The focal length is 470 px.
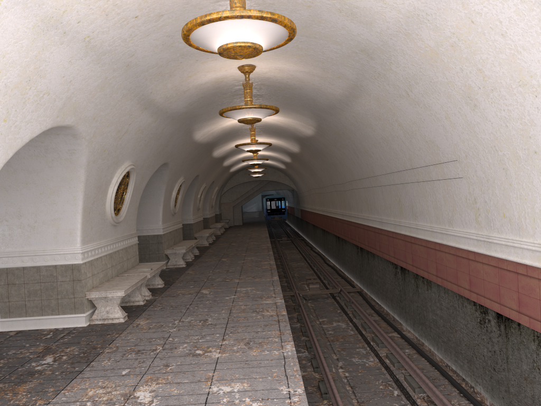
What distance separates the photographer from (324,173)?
16962mm

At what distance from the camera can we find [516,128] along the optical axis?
454 centimetres

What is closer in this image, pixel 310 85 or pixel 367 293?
pixel 310 85

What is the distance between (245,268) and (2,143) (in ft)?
27.5

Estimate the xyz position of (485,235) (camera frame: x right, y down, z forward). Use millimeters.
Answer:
(2648, 401, 5776)

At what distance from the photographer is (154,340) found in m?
6.27

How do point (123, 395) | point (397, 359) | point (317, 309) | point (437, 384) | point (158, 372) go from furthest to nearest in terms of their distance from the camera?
point (317, 309) > point (397, 359) > point (437, 384) > point (158, 372) > point (123, 395)

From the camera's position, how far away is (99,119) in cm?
646

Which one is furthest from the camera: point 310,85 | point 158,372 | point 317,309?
point 317,309

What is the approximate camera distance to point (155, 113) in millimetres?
8236

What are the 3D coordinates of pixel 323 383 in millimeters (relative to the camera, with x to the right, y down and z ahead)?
(782, 2650, 6901)

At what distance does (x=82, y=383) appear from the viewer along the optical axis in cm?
487

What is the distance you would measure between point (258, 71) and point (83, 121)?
322cm

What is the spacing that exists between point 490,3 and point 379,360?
246 inches

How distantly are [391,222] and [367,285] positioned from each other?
3.71 metres

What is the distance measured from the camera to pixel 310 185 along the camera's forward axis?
75.3 ft

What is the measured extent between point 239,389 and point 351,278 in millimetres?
11427

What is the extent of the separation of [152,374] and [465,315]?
445 centimetres

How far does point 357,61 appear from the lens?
6338 millimetres

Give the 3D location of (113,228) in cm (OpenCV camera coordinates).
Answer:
(-297, 48, 889)

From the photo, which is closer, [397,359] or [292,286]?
[397,359]

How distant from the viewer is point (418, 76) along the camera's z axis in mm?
5583

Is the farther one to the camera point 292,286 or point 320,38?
point 292,286
